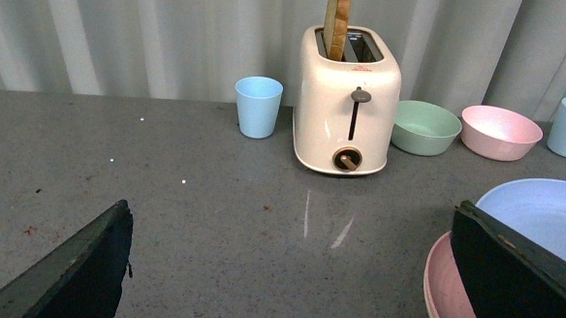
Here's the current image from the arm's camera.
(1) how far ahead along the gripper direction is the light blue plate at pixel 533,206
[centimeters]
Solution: Approximately 24.8cm.
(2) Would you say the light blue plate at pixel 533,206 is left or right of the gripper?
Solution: Going by the photo, right.
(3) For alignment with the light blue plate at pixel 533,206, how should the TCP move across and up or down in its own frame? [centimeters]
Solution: It's 29.8cm to the right and 21.1cm down.
